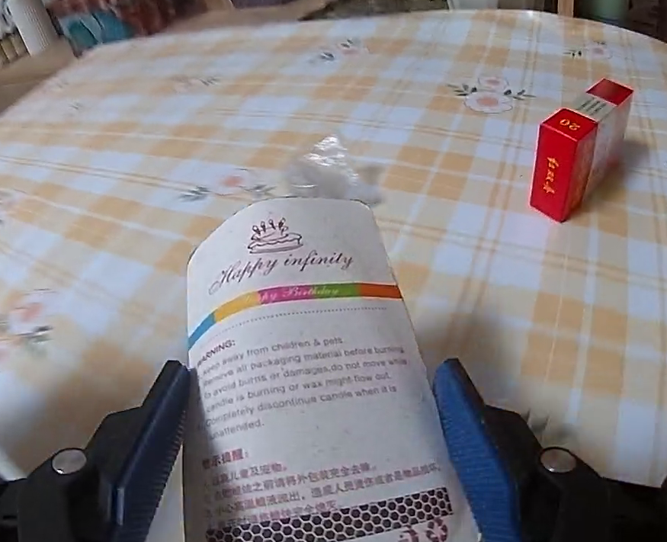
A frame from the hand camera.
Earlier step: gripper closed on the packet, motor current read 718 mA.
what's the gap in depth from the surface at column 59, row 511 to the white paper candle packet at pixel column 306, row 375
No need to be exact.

0.05 metres.

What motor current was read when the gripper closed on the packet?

The motor current was 718 mA.

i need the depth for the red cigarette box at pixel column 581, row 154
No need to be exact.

0.22 metres.

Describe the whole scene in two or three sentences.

A gripper with blue-padded fingers holds a white birthday candle packet over a table with a checked, flowered cloth. A crumpled piece of clear plastic lies beyond the packet, and a small red box stands to the right. The background past the table is cluttered and blurry.

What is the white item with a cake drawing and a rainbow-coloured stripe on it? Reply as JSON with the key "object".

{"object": "birthday candle packet"}

